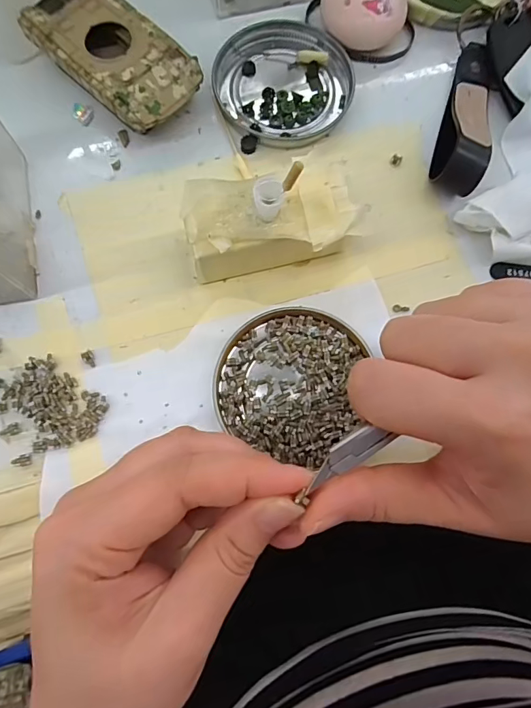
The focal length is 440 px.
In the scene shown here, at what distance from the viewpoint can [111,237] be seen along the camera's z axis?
23.8 centimetres

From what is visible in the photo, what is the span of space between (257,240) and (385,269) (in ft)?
0.251

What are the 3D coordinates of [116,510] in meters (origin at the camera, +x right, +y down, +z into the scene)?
(-0.044, 0.046, 0.131)

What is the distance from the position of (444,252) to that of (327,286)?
2.69 inches

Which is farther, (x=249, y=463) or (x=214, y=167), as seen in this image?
(x=214, y=167)

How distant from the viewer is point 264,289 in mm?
234

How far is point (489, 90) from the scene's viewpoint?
0.843 feet

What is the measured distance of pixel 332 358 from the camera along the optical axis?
21.9 centimetres

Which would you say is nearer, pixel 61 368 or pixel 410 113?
pixel 61 368

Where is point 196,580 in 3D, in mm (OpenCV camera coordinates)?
(-22, 71, 138)

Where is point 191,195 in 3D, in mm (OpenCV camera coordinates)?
(-33, -71, 197)

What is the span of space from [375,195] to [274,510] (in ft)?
0.602

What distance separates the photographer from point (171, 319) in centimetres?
22.8

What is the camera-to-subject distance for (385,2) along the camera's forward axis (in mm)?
247

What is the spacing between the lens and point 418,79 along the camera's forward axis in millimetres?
265

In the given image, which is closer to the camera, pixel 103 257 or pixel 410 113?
pixel 103 257

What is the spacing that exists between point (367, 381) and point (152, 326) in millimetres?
125

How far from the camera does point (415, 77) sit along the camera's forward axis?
10.44 inches

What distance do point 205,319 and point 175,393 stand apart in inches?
1.59

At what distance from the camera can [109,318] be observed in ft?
0.746

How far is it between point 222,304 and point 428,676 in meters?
0.229

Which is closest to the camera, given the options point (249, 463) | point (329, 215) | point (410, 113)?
point (249, 463)

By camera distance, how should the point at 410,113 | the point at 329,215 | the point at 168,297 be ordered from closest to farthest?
the point at 329,215
the point at 168,297
the point at 410,113
